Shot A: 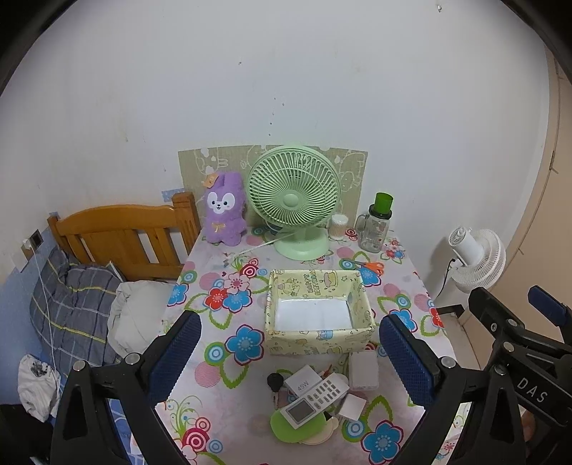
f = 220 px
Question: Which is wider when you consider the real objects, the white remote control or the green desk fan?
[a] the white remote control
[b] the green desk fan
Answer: b

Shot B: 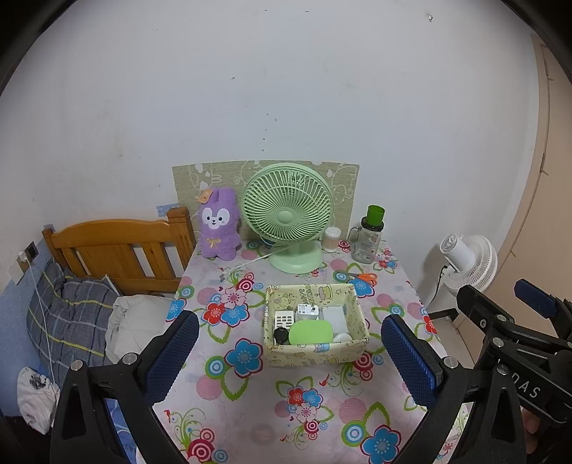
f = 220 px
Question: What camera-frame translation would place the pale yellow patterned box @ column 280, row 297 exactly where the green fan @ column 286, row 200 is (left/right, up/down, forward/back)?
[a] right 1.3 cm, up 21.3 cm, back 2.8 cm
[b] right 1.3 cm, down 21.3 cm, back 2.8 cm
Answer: a

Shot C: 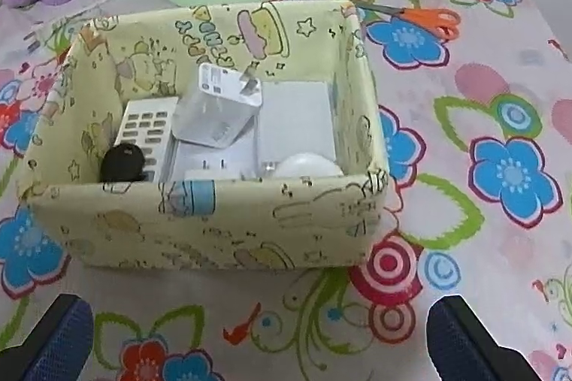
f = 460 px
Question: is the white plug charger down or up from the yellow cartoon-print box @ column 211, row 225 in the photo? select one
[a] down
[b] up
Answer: b

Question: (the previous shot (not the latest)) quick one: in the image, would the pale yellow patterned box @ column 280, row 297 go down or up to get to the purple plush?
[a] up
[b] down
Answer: a

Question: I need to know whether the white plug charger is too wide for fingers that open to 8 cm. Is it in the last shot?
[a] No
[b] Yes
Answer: a

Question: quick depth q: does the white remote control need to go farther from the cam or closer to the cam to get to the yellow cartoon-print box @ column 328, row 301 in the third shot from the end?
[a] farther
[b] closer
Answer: a

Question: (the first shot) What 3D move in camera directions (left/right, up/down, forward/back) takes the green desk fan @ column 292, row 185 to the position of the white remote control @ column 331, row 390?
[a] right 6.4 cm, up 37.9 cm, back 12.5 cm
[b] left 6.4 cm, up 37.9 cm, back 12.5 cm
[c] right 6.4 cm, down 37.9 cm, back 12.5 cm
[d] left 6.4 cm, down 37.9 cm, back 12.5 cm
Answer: c

